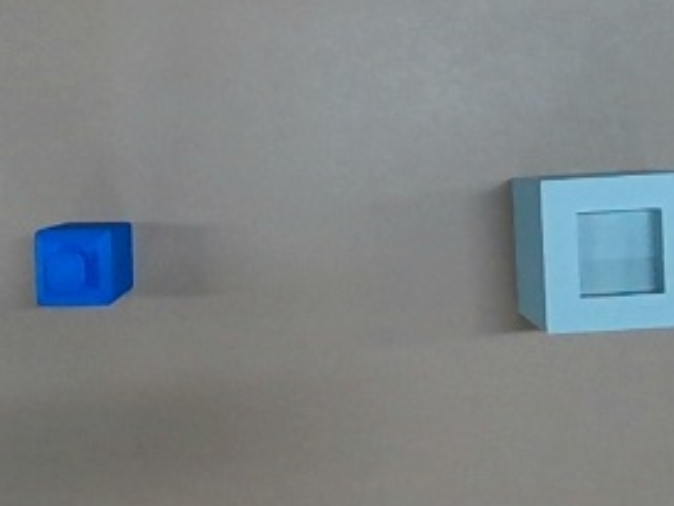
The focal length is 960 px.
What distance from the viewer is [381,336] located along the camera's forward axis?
64.0 cm

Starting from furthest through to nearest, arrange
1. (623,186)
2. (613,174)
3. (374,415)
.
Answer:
(374,415) > (613,174) > (623,186)

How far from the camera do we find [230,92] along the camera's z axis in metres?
0.619

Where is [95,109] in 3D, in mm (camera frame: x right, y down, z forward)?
(-159, -95, 618)

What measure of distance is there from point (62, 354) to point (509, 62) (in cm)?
35.4

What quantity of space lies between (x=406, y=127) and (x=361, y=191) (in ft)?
0.168

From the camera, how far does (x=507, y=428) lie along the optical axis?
0.650m

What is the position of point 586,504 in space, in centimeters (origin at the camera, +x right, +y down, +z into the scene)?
(16.8, 16.9, 65.7)

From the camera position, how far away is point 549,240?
0.557 meters

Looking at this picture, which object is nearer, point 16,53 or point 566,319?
point 566,319

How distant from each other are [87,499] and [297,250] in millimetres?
221

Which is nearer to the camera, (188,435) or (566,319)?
(566,319)

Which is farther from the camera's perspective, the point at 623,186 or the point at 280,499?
the point at 280,499

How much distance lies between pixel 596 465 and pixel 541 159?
0.688 ft

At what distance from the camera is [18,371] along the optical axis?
636 millimetres

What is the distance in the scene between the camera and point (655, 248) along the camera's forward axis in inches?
22.19

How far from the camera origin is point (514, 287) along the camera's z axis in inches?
25.16

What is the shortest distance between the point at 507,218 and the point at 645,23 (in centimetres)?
15.7

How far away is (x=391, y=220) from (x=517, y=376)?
13.4 cm

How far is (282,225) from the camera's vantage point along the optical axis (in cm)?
63.0

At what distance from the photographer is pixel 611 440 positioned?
2.141 ft

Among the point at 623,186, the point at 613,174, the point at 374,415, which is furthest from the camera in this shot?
the point at 374,415

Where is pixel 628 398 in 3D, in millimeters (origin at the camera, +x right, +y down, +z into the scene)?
(195, 97, 650)
